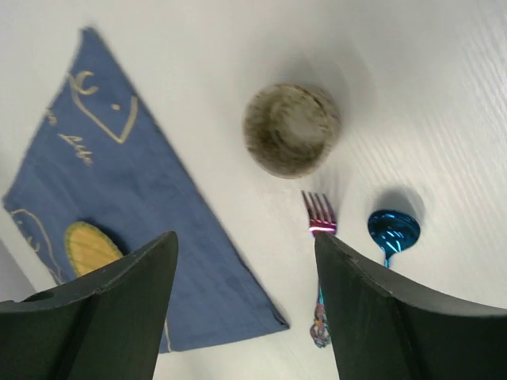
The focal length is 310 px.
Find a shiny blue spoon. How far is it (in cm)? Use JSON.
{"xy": [394, 231], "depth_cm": 24.0}
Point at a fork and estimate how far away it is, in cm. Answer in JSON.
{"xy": [321, 213], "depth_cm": 28.5}
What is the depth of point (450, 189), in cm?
22.5
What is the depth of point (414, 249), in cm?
25.6
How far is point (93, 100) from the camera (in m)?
0.383
